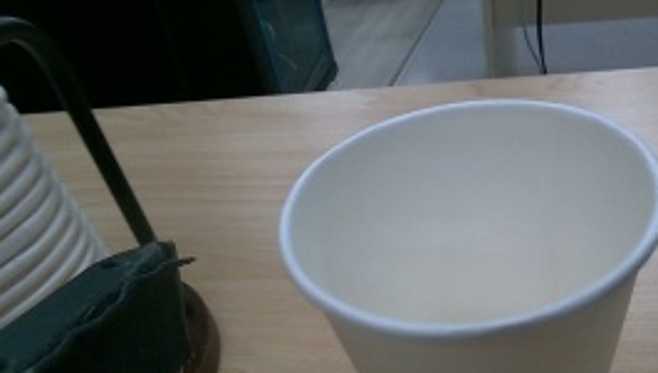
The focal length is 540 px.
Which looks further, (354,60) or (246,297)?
(354,60)

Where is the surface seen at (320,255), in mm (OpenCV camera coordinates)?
(-2, 15, 118)

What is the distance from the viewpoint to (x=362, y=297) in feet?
0.444

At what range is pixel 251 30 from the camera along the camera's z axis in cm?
145.3

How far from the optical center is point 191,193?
323 mm

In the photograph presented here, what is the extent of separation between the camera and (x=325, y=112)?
375 mm

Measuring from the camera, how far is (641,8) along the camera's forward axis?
1228 mm

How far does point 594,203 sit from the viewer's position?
0.118 meters

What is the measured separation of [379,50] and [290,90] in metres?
0.807

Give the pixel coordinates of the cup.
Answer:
(486, 305)

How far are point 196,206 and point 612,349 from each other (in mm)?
249

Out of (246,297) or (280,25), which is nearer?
(246,297)

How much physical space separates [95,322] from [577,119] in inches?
4.04

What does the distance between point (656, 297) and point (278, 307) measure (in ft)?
0.478

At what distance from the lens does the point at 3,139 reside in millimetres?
153

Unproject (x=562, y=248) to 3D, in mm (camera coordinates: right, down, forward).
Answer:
(62, 16, 134)

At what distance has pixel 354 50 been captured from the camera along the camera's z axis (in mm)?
2437

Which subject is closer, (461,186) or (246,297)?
(461,186)
